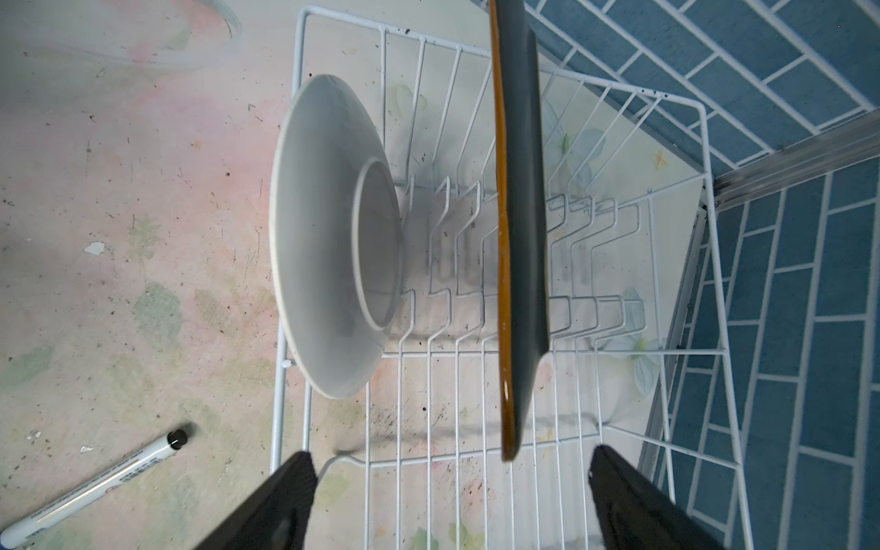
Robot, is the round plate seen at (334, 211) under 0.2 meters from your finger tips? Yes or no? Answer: Yes.
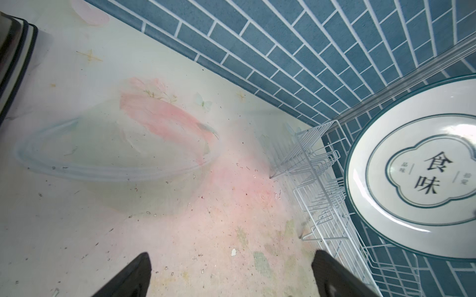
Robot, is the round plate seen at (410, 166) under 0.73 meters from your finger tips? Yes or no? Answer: Yes.
